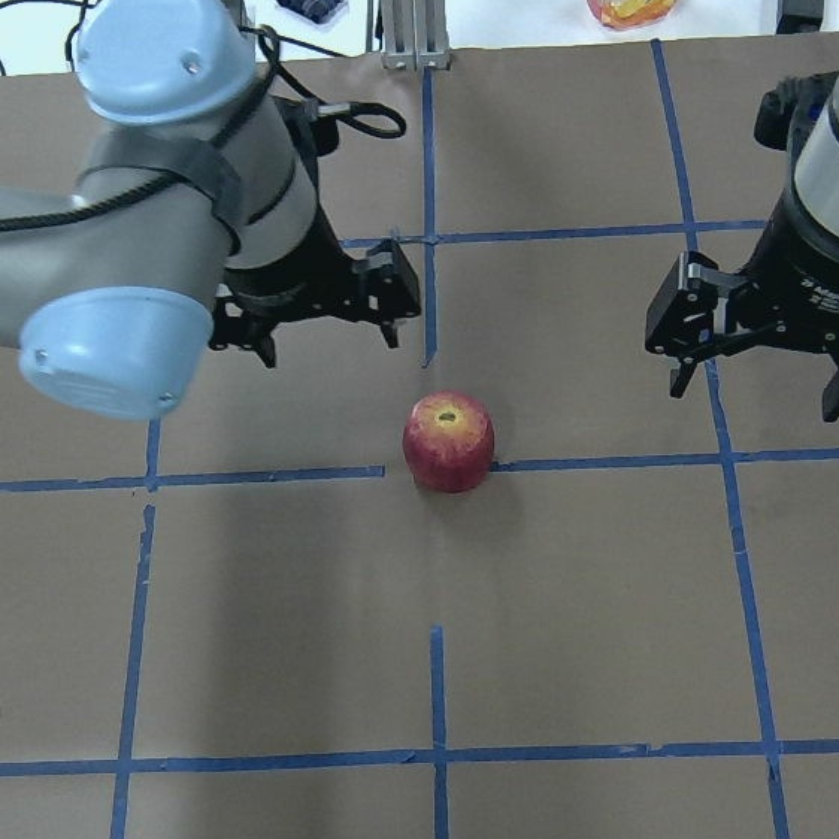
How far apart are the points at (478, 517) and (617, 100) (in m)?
0.47
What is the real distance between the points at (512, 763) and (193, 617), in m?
0.28
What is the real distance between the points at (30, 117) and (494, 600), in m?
0.71
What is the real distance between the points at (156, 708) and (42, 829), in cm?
11.8
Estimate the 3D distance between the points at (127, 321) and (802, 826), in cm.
59.5
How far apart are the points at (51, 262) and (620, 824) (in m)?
0.55
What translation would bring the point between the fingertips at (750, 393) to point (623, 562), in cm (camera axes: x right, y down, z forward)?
-3.4, 11.7, 21.0
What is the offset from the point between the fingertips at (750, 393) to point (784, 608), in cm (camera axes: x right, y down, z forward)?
9.0, 15.3, 19.2
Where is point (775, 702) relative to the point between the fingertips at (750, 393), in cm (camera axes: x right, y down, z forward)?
7.2, 22.0, 16.1
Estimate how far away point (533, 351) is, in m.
0.93
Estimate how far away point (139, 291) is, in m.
0.45
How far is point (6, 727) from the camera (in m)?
0.81
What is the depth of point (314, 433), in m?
0.91
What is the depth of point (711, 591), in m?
0.83
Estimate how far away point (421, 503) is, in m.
0.87
